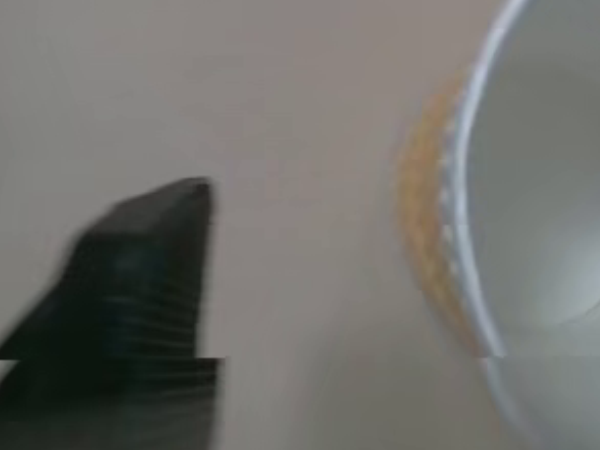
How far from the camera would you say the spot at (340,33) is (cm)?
About 16.3 cm.

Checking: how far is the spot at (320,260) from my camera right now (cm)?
About 15.5 cm.

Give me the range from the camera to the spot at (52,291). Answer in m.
About 0.076 m.

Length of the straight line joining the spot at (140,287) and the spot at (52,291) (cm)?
About 0.8 cm.

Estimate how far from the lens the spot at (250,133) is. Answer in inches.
About 6.2 in.

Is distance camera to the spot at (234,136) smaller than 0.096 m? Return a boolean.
False

